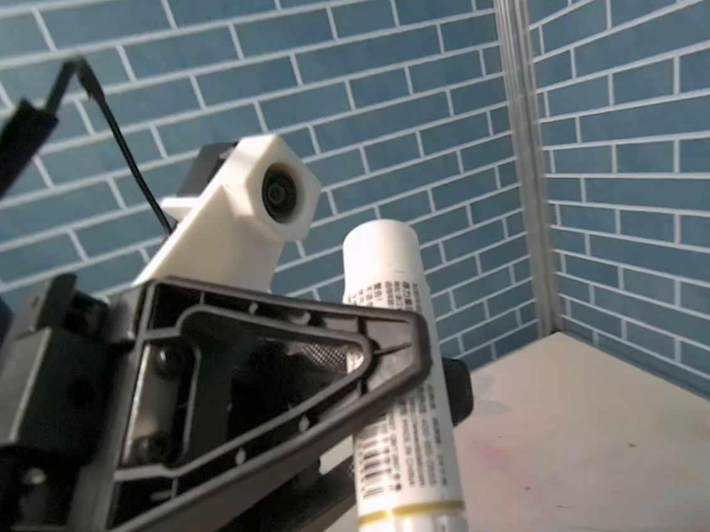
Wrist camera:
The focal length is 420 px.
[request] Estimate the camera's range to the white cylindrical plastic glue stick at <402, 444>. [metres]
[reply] ~0.091 m
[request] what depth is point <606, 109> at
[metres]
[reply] ~0.551 m
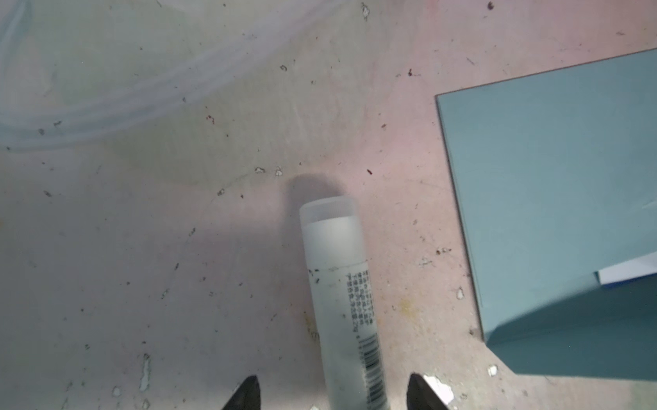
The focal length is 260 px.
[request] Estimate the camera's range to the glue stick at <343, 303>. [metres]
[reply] ~0.096 m
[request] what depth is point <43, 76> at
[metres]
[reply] ~0.142 m
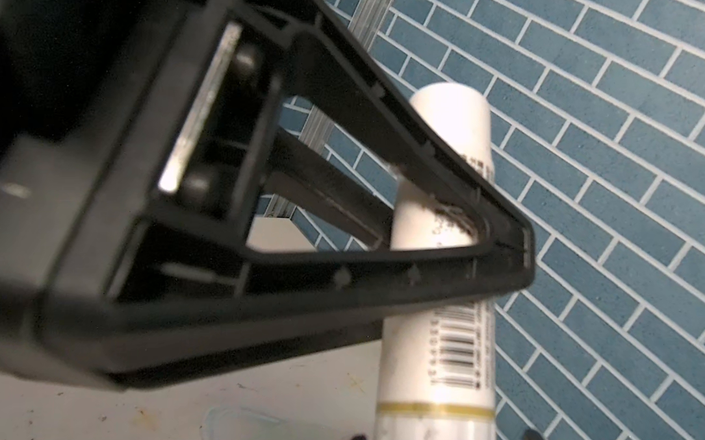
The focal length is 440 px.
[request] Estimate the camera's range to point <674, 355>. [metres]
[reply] ~0.424 m
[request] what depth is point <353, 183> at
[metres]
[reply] ~0.120 m
